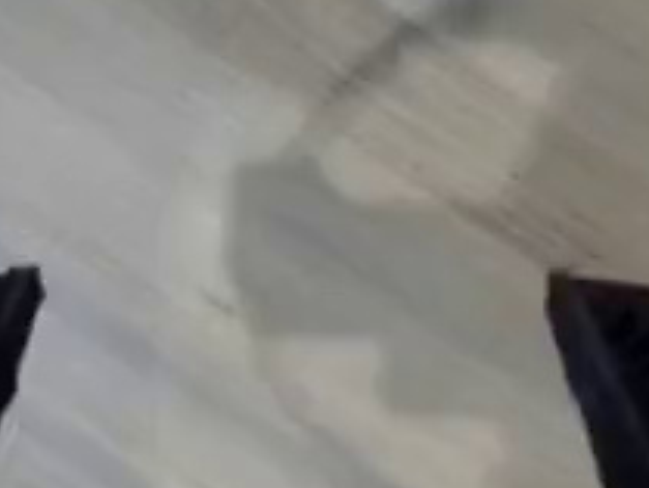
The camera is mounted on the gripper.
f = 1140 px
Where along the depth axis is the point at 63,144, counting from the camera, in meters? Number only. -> 0.403
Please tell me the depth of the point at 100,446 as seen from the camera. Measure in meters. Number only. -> 0.424
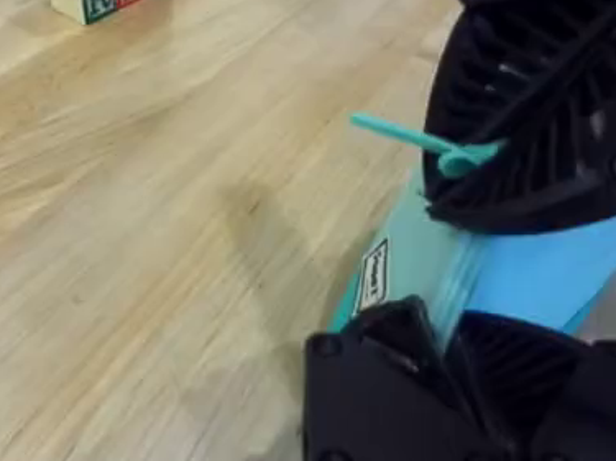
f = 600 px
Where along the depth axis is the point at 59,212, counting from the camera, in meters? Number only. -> 0.291
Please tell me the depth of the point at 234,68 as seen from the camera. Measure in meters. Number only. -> 0.391
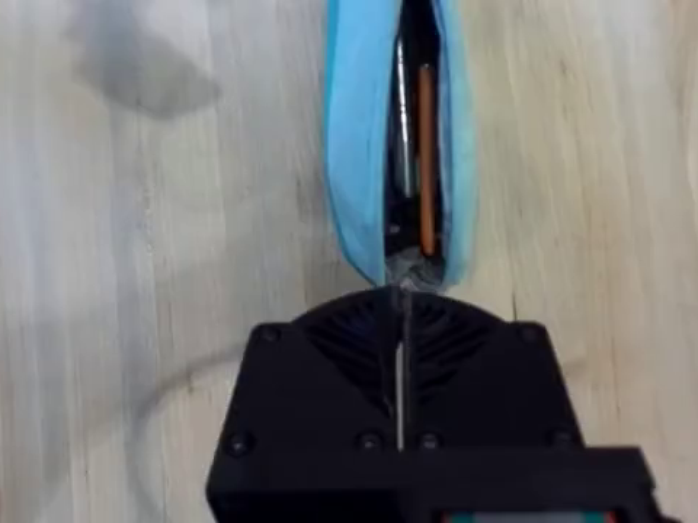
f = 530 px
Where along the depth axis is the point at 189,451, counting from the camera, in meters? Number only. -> 0.337
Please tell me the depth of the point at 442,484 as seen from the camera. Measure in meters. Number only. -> 0.105
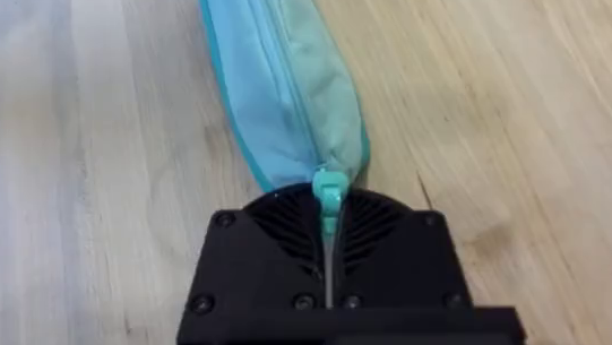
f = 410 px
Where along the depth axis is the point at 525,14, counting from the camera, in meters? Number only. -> 0.306
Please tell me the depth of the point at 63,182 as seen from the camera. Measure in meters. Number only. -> 0.315
